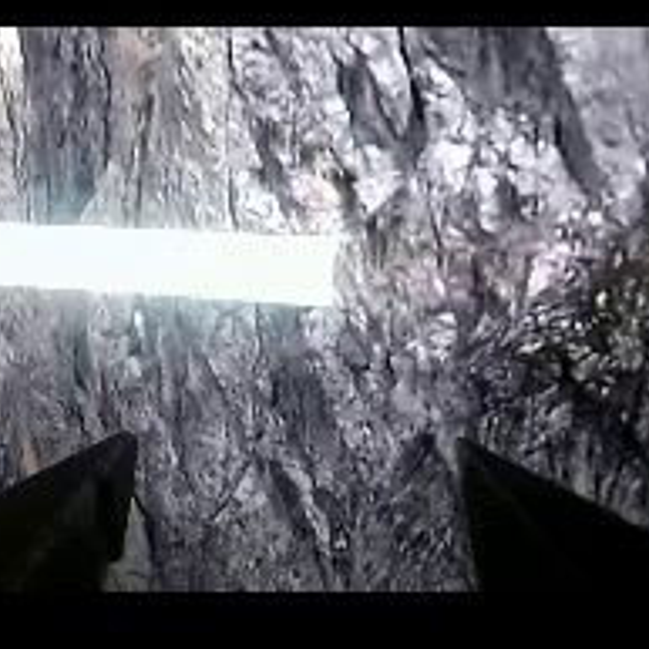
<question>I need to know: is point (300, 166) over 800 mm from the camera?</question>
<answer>Nope</answer>
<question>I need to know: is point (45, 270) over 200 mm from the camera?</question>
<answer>Yep</answer>
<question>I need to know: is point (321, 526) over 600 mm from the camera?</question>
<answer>Nope</answer>
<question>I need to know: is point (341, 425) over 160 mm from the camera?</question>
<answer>Yep</answer>
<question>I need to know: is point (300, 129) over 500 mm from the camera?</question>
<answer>Nope</answer>
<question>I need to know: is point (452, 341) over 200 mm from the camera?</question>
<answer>Yep</answer>
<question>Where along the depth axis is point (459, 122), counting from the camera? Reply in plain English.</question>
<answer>It's 311 mm away.</answer>
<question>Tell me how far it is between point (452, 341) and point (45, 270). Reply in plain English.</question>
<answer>Close to 192 mm.</answer>
